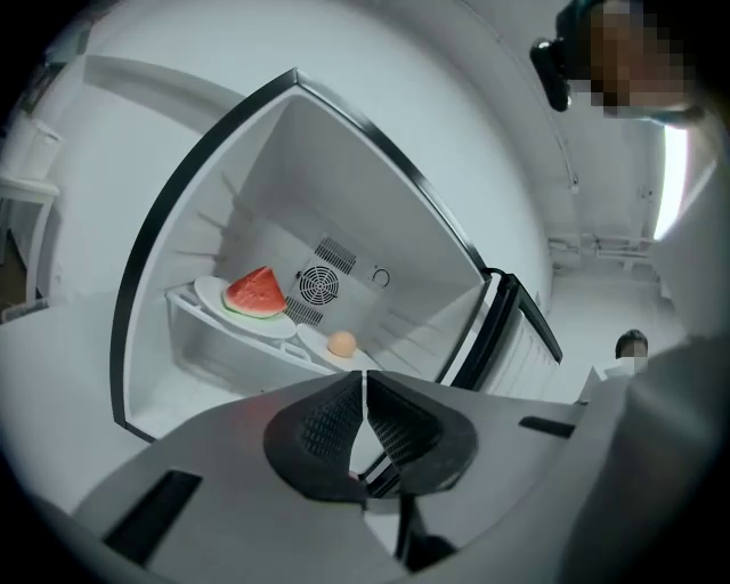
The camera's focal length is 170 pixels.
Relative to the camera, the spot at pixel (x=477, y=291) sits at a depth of 10.3 inches.
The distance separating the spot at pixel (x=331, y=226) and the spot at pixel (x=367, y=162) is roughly 7.7 inches.
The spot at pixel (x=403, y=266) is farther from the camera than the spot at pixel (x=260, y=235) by 3.7 inches.
